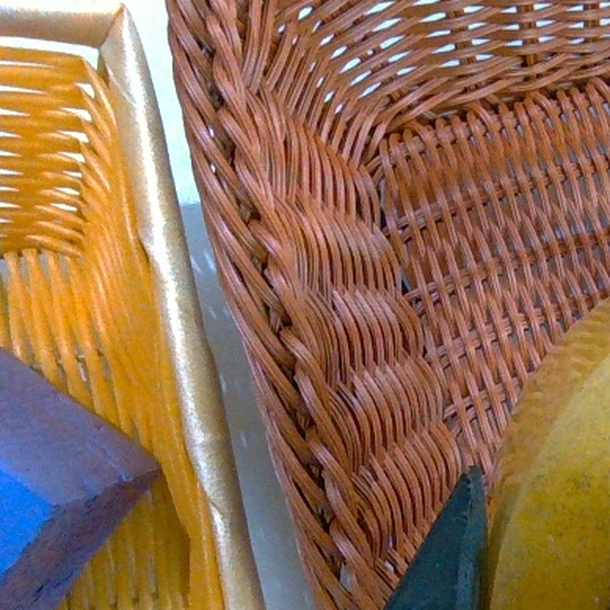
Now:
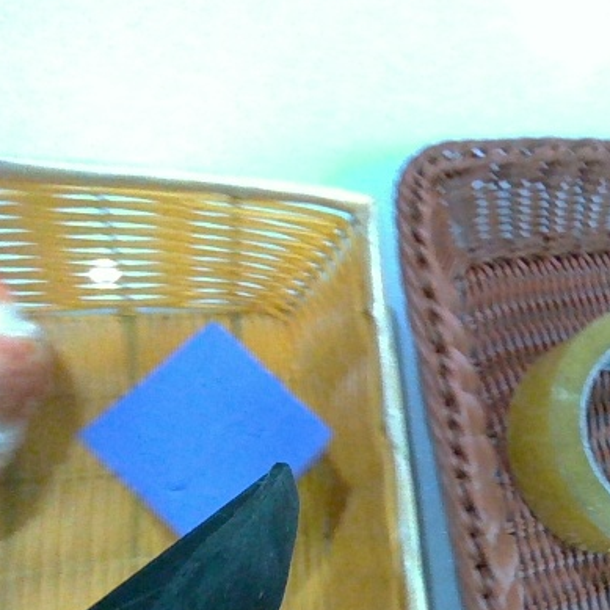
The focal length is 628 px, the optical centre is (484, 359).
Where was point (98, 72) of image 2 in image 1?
out of view
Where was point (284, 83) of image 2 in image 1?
out of view
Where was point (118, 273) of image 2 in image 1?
out of view
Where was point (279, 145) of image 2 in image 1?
out of view
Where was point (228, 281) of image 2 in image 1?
out of view
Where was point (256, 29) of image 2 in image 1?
out of view
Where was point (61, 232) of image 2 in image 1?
out of view
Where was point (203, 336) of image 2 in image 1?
out of view
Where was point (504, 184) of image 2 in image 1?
out of view
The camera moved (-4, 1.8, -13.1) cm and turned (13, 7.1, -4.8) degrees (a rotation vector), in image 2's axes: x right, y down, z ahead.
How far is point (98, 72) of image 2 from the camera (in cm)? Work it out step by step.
Same point in image 1: out of view, so can't triangulate
Depth ≈ 30.7 cm
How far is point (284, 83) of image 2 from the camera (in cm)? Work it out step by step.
Same point in image 1: out of view, so can't triangulate
Depth ≈ 34.0 cm
